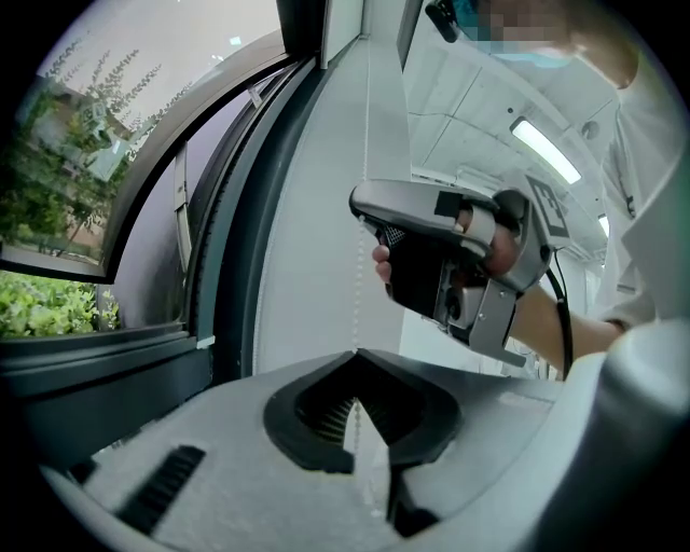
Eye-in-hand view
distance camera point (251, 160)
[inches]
Point (251, 160) sits about 7.7 in away.
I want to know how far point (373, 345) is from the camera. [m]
I'd estimate 0.228 m.
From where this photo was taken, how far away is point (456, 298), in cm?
Roughly 10.0 cm.
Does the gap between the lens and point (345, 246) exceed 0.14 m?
yes
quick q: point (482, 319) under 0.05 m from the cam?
no
